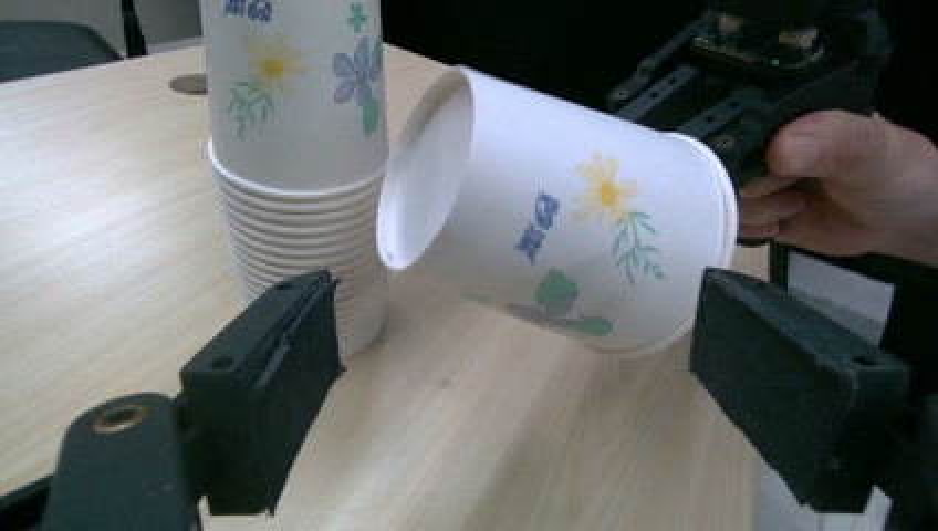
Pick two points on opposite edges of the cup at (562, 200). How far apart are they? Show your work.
Real span ≈ 5.8 cm
Edges: (525, 319), (591, 111)
Apparent span = √((591 - 525)² + (319 - 111)²) = 218 px
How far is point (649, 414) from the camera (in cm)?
24.8
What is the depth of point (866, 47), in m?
0.155
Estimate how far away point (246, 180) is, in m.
0.174
